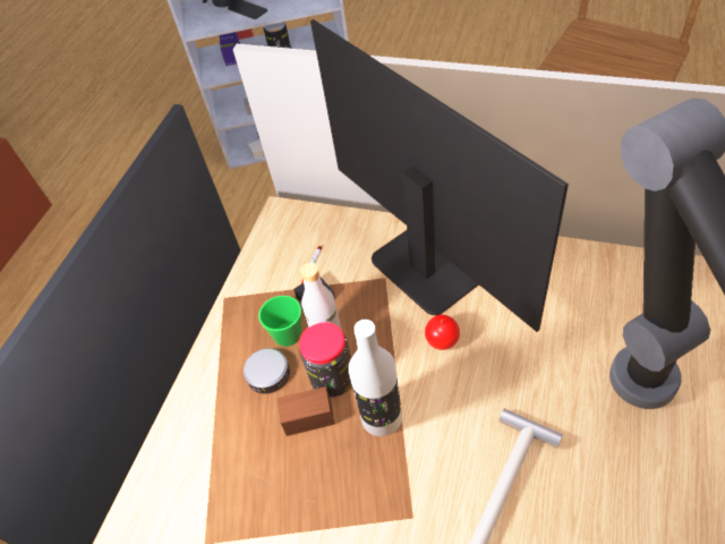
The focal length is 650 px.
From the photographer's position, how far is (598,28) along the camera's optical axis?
2.376 metres

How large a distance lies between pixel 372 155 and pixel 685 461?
80.5 centimetres

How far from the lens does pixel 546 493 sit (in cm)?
107.4

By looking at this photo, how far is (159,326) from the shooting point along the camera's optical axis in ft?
4.880

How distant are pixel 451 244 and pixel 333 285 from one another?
291 mm

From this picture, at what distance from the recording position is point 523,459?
3.602ft

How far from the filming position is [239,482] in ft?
3.770

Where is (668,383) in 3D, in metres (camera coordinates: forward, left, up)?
(1.132, -0.548, -0.200)

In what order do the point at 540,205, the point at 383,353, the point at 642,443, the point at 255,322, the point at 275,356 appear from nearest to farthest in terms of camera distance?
1. the point at 540,205
2. the point at 383,353
3. the point at 642,443
4. the point at 275,356
5. the point at 255,322

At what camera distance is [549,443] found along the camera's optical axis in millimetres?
1110

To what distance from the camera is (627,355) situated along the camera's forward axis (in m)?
1.175

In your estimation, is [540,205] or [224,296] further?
[224,296]

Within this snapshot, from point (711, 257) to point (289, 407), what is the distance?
0.728 m

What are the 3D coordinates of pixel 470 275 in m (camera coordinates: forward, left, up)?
(1.252, -0.211, -0.008)

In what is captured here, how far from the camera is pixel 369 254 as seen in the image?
1.438 metres

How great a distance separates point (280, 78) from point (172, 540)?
2.955 ft

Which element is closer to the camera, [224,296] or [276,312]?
[276,312]

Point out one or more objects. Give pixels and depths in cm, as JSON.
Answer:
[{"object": "can", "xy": [266, 371], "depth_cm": 124.1}, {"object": "block", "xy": [305, 411], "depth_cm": 115.6}, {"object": "monitor", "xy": [444, 188], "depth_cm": 114.4}, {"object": "jar", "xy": [326, 358], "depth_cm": 112.3}]
